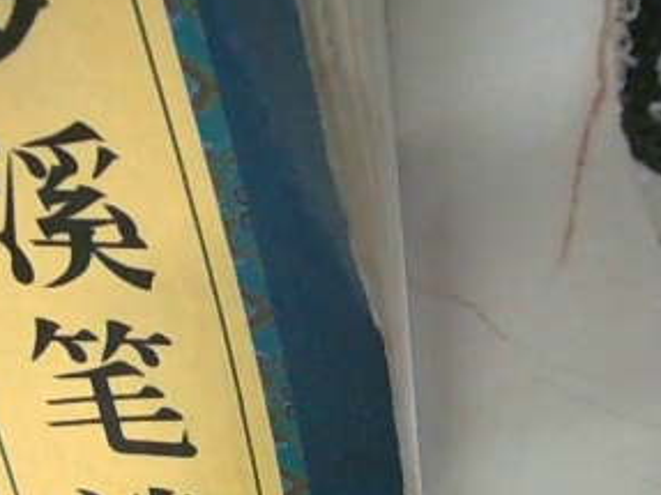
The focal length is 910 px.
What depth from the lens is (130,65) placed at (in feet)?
0.241

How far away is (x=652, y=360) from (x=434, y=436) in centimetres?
2.2

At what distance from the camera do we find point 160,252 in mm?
79

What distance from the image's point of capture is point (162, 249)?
7.8 centimetres

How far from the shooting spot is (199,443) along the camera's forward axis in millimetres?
86

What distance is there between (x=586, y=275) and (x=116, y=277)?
0.134 feet

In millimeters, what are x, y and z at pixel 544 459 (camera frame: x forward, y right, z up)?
(85, 21, -20)

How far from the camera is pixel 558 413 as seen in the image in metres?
0.083

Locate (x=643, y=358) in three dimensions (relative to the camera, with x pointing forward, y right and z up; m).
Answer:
(0.079, 0.028, -0.010)

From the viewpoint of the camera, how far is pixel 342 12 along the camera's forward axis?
0.233 ft

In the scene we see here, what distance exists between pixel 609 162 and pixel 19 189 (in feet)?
0.161

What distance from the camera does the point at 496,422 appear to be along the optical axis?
85mm

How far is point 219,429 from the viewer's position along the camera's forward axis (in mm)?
85

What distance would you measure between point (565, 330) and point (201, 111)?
0.120 feet

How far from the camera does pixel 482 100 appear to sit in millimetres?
73

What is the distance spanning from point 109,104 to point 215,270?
0.63 inches

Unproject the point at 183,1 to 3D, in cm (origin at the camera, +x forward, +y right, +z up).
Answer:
(7.2, -1.1, 1.9)
